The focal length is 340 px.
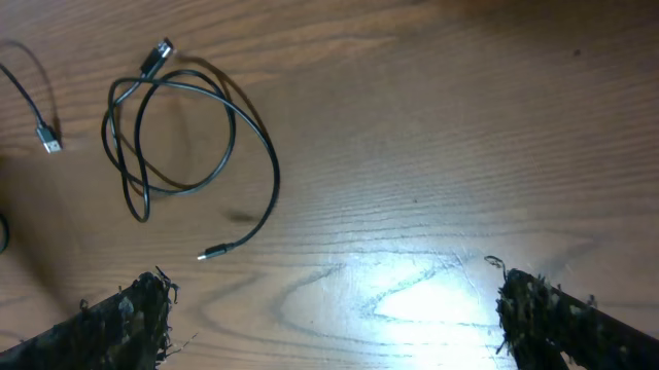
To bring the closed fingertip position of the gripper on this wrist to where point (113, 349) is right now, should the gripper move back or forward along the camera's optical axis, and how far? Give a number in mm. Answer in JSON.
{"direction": "back", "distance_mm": 20}

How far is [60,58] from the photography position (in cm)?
36.7

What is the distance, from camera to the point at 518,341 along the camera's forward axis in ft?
0.28

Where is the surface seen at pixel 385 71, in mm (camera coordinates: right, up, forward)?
(47, 90, 267)

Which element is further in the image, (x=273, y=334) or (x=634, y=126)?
(x=273, y=334)

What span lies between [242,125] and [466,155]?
198 millimetres

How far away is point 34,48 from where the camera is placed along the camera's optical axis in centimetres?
37.7

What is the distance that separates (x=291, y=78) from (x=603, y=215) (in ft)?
0.86

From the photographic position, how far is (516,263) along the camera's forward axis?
260 mm

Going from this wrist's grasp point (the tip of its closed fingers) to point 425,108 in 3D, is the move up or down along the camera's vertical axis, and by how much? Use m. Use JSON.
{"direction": "up", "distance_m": 0.094}

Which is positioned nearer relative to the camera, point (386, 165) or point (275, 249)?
point (386, 165)

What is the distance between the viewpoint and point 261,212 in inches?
12.67

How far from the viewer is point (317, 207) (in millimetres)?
303

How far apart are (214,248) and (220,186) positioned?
63 mm

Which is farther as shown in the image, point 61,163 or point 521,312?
point 61,163

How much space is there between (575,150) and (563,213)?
0.152 ft

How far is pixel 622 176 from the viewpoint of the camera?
9.07 inches

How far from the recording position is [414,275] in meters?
0.29

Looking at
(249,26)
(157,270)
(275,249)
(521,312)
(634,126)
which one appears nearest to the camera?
(521,312)

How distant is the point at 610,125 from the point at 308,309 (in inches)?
11.21

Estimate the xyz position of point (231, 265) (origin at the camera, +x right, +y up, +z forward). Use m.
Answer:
(-0.098, -0.085, 0.342)

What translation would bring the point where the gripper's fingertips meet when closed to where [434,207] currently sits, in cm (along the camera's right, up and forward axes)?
(8.8, 1.5, 17.7)

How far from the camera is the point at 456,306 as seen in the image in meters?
0.28

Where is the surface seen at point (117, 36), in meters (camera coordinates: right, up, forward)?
(-0.214, 0.151, 0.339)

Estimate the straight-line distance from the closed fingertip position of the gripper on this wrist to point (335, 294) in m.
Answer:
0.23

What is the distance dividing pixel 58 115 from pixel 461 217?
0.45 m

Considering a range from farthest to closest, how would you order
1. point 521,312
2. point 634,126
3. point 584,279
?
point 584,279 > point 634,126 > point 521,312
